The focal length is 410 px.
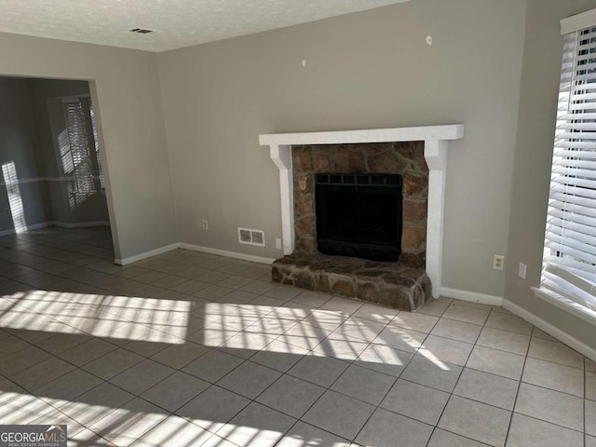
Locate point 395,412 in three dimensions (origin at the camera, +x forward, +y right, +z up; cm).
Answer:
(209, 50, -96)

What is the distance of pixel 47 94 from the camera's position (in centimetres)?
642

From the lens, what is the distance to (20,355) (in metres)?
2.81

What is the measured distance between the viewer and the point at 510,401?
84.0 inches

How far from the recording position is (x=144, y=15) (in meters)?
3.20

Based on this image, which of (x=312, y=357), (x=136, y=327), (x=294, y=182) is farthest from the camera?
(x=294, y=182)

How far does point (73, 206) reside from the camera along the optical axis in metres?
6.80

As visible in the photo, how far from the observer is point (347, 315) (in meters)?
3.21

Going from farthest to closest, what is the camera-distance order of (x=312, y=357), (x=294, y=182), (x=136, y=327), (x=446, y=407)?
(x=294, y=182)
(x=136, y=327)
(x=312, y=357)
(x=446, y=407)

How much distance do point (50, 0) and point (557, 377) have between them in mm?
3956

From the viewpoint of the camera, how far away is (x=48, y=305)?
363 centimetres

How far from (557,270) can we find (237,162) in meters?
3.12

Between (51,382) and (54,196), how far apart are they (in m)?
5.33

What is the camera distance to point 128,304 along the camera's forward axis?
3609 millimetres

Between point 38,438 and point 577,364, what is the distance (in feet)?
9.77

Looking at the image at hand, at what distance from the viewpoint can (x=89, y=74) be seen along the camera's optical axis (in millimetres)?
4176

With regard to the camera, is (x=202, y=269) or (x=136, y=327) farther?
(x=202, y=269)

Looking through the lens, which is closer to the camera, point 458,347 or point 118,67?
point 458,347

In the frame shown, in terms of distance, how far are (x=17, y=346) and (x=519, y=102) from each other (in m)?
3.95

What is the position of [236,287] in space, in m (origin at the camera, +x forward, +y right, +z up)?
(3.89, -0.59, -0.60)

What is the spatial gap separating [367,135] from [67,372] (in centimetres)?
271

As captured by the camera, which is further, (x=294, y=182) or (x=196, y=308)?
(x=294, y=182)

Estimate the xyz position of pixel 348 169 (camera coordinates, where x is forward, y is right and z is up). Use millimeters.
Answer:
(3773, 466, 492)
